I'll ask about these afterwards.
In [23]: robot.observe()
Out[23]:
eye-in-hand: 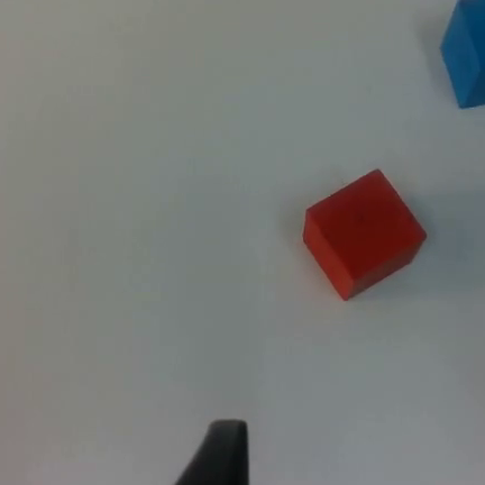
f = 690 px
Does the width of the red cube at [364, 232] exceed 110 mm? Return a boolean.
false

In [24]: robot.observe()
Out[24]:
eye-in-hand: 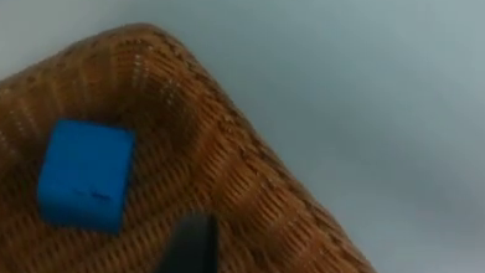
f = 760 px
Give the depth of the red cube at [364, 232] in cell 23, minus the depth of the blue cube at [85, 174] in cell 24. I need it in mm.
-70

